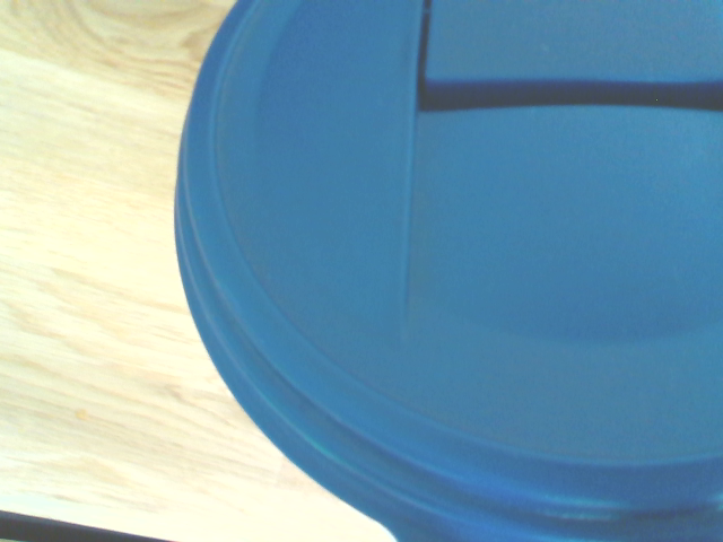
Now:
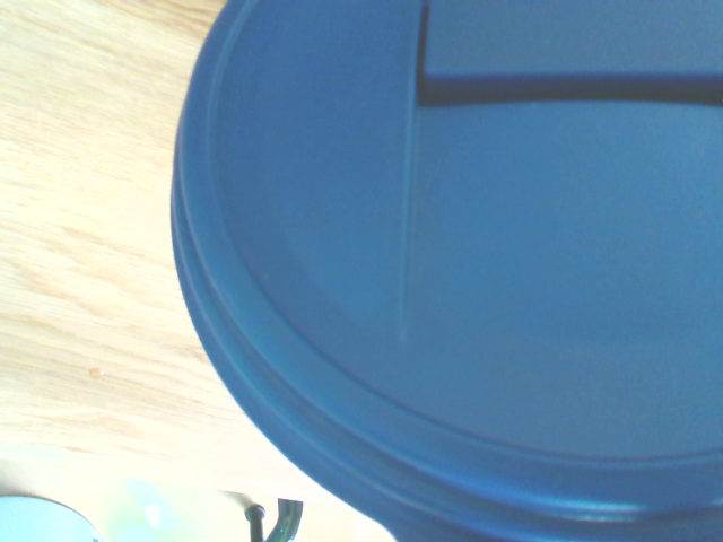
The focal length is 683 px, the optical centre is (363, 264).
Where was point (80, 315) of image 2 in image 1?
[66, 354]
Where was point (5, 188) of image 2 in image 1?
[3, 233]
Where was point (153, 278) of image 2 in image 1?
[131, 315]
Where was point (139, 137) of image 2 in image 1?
[116, 183]
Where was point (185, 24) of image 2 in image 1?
[153, 85]
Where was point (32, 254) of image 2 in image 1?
[24, 295]
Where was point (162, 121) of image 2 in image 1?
[136, 168]
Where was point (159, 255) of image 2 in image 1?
[137, 293]
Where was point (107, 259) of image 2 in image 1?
[91, 297]
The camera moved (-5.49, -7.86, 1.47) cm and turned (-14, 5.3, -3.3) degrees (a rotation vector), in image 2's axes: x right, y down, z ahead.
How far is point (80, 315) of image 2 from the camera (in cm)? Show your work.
Match in image 1: (66, 354)
Lens distortion: small
Corrected for the turn = (66, 354) rotated by (14, -5.3, 3.3) degrees = (-13, 166)
Disparity in y = 166 - 315 = -149 px
Pixels from centre = 166 - 264 = -98 px
Depth = (focal length · move down - pixels from centre · move ahead) / disparity = (683 · (-7.86) - (-98) · 1.47) / (-149) = (-5368.38 - (-144.06)) / (-149) = -5224.32 / (-149) = 35.1 cm
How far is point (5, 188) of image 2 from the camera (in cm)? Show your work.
Match in image 1: (3, 233)
Lens distortion: small
Corrected for the turn = (3, 233) rotated by (14, -5.3, 3.3) degrees = (-95, 28)
Disparity in y = 28 - 188 = -160 px
Pixels from centre = 28 - 264 = -236 px
Depth = (focal length · move down - pixels from centre · move ahead) / disparity = (683 · (-7.86) - (-236) · 1.47) / (-160) = (-5368.38 - (-346.92)) / (-160) = -5021.46 / (-160) = 31.4 cm
